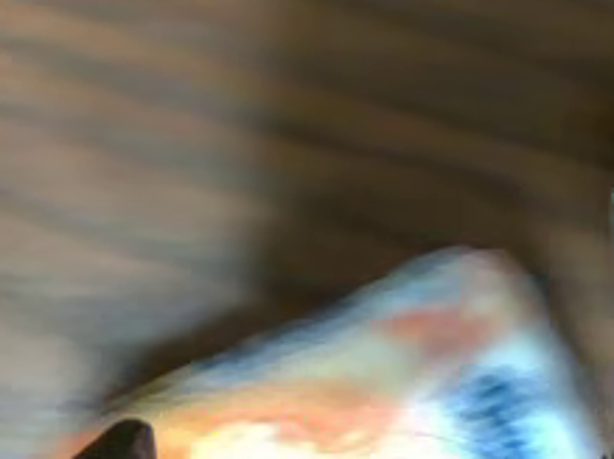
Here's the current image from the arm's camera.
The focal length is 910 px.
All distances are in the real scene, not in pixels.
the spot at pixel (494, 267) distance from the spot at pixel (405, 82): 3.3 centimeters
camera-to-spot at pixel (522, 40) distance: 14.2 centimeters
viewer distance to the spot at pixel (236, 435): 14.0 centimeters
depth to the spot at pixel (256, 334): 15.0 centimeters
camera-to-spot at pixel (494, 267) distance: 14.4 centimeters
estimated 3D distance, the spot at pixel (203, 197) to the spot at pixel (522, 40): 5.7 centimeters
